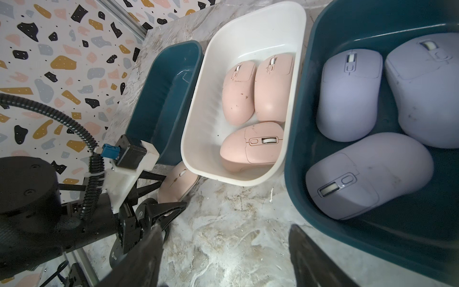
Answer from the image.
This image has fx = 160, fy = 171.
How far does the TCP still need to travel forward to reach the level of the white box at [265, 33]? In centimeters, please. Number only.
25
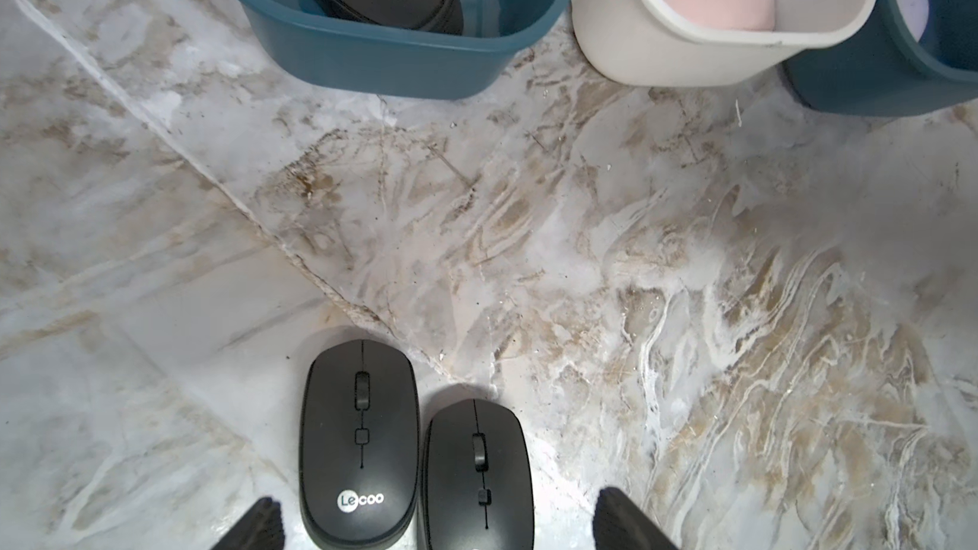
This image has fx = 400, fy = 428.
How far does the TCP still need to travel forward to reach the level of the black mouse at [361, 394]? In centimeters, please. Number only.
8
